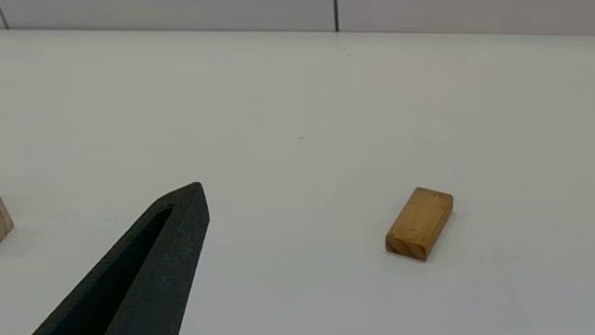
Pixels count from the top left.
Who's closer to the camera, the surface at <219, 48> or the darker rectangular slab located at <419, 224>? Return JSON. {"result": "darker rectangular slab located at <419, 224>"}
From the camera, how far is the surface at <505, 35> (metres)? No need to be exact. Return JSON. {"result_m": 0.64}
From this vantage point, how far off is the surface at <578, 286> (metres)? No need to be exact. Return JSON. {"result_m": 0.33}
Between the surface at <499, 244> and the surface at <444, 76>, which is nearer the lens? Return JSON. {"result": "surface at <499, 244>"}
